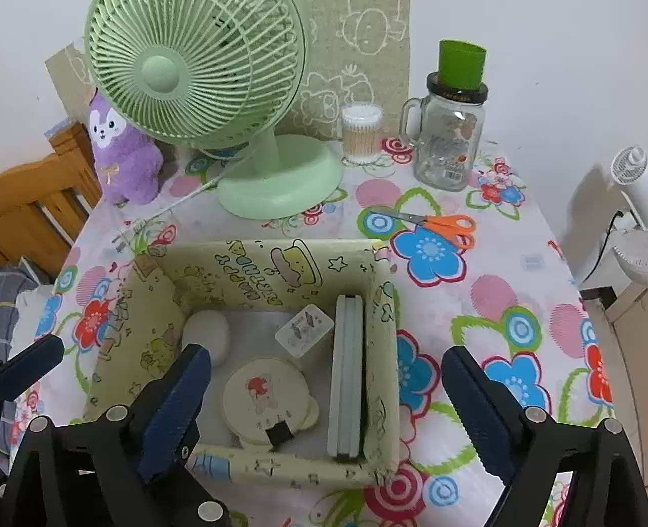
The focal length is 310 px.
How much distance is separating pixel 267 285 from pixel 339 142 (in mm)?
306

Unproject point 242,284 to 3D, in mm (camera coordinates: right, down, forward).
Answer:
(-65, 17, 244)

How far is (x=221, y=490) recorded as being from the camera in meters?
0.192

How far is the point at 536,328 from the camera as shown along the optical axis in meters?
0.250

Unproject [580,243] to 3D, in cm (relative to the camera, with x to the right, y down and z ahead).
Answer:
(73.9, -5.9, 66.5)

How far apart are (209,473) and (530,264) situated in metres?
0.354

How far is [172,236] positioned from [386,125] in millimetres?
356

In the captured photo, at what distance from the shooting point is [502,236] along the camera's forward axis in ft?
1.054

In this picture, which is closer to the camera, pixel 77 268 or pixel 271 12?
pixel 271 12

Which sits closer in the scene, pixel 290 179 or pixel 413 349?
pixel 413 349

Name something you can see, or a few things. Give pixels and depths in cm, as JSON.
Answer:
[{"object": "yellow cartoon-print box", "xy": [381, 373], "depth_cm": 15.7}, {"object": "round cream compact", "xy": [268, 400], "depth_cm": 22.2}, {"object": "white plug adapter", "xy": [305, 330], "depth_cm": 22.1}, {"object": "pale slab", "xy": [347, 373], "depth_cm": 20.2}, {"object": "white rounded case", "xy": [207, 335], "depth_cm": 25.6}]

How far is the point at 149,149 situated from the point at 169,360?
0.317 meters

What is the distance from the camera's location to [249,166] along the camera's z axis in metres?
0.394

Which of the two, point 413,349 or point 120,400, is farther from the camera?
point 413,349

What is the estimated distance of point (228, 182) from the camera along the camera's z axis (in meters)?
0.394

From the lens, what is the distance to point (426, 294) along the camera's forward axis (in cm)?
28.7

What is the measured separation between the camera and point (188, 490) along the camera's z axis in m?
0.067

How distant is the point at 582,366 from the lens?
0.216m
